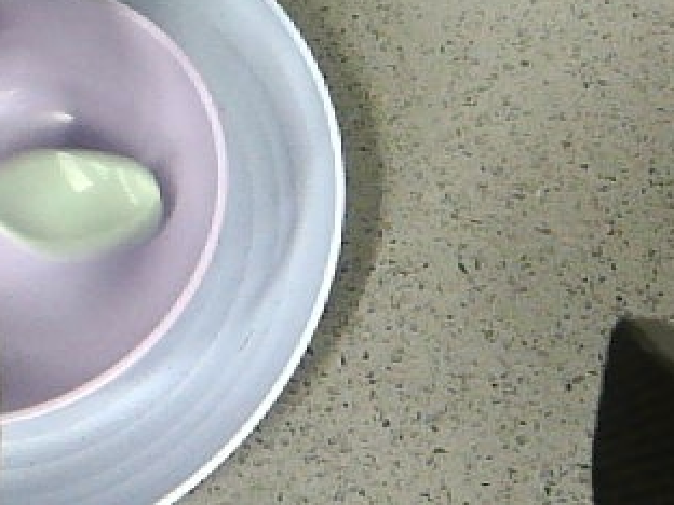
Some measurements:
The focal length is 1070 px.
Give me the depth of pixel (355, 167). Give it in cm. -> The depth is 35.9 cm.
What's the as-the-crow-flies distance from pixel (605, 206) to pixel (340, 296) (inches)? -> Around 3.6 in.
